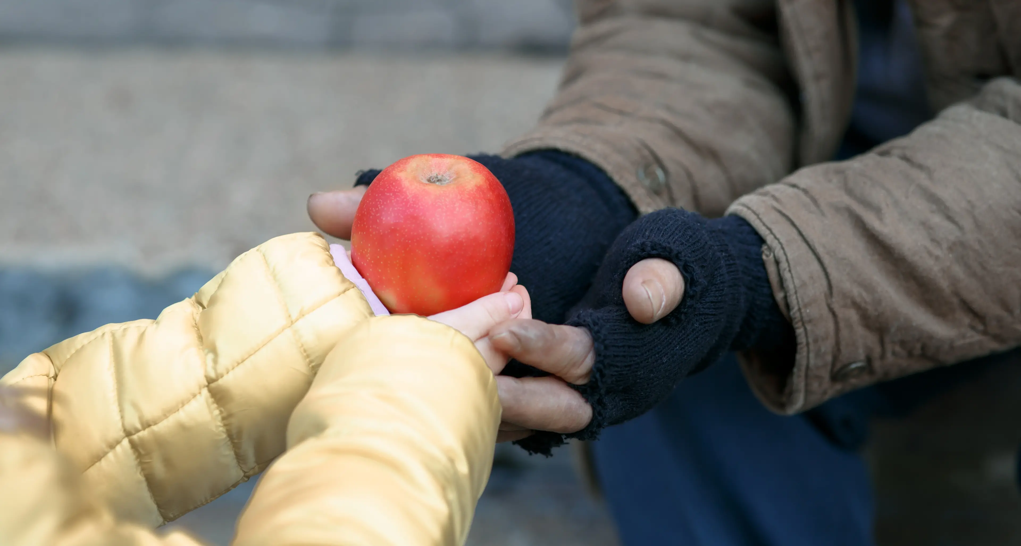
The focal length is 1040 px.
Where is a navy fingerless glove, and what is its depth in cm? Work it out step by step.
Position in the image: (684, 331)
Endpoints: (533, 451), (756, 233)
Size in pixels = √((756 - 533)² + (451 - 233)²) = 312 px
Physical size ≈ 14.8 cm
Distance from the camera = focal length · physical size / size in pixels = 1040 · 14.8 / 312 = 49.3 cm
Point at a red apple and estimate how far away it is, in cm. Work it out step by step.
Position in the image: (433, 234)
Endpoints: (365, 279), (502, 187)
Size in pixels = √((502 - 365)² + (279 - 187)²) = 165 px
Physical size ≈ 7.6 cm
Distance from the camera = focal length · physical size / size in pixels = 1040 · 7.6 / 165 = 47.9 cm
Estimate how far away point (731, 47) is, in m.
0.655
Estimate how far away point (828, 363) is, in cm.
52.2
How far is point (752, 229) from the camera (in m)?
0.530
